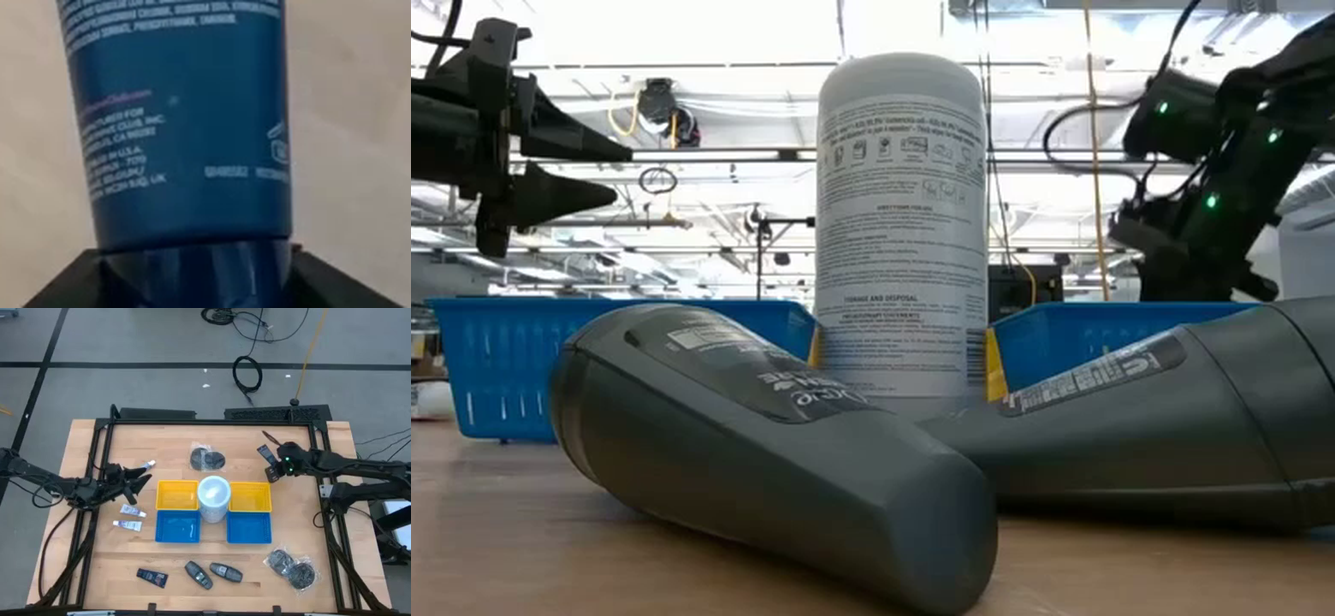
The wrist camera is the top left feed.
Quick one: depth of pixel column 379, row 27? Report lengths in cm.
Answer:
~18 cm
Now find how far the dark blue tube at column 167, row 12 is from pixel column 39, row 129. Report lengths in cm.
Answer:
~10 cm
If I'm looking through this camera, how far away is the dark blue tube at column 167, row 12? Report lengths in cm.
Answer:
~9 cm
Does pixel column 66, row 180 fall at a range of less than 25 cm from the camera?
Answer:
yes
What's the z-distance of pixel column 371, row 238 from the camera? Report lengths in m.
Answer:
~0.17 m
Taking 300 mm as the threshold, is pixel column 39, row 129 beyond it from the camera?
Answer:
no
